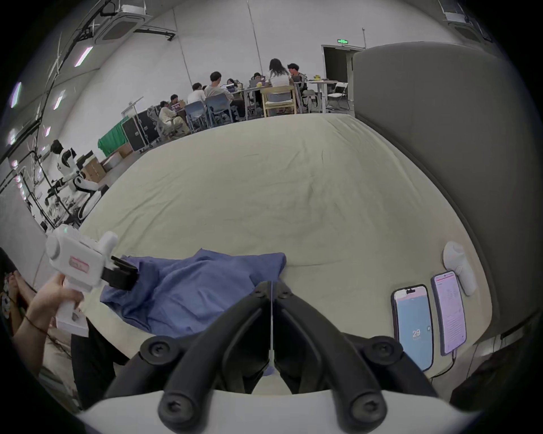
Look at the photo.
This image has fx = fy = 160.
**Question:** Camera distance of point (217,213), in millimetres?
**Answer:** 409 mm.

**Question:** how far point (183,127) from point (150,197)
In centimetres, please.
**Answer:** 386.6 cm or so.

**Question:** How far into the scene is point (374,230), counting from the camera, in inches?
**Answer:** Close to 11.8 in.

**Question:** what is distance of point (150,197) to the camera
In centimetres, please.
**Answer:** 55.6 cm, roughly.

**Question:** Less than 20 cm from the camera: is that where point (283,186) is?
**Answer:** nope

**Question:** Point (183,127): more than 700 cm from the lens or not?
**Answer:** nope

